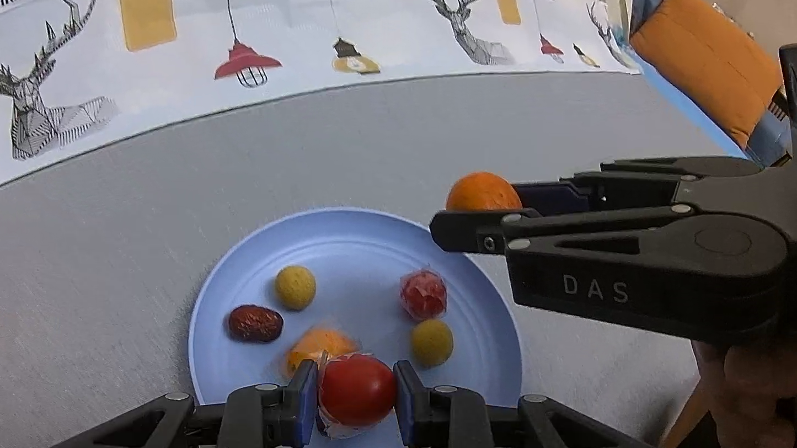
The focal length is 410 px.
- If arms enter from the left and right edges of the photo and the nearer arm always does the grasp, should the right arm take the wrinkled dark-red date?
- No.
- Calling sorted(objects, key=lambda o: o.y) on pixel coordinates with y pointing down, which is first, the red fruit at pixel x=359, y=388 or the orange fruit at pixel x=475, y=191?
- The orange fruit.
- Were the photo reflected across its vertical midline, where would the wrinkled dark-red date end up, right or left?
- Right.
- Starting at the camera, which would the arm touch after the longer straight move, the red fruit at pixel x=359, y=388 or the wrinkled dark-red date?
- The wrinkled dark-red date.
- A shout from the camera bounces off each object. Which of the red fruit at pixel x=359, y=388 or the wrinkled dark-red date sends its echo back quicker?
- The red fruit.
